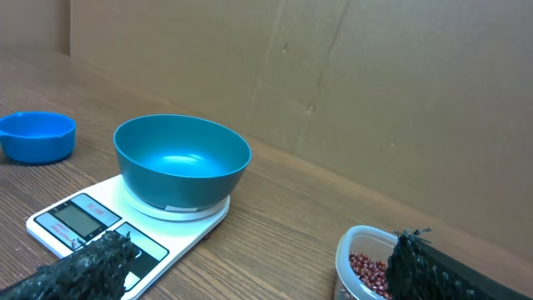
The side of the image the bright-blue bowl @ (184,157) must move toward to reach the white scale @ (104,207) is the left.
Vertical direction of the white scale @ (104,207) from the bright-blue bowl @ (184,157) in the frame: down
